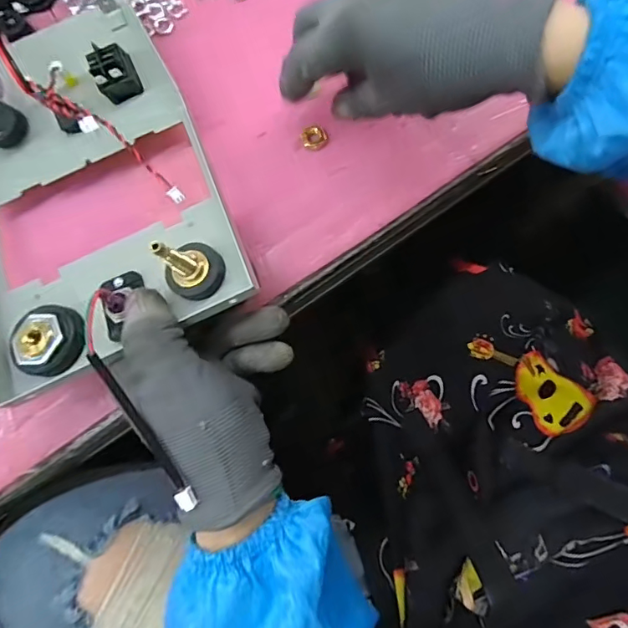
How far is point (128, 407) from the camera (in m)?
0.240
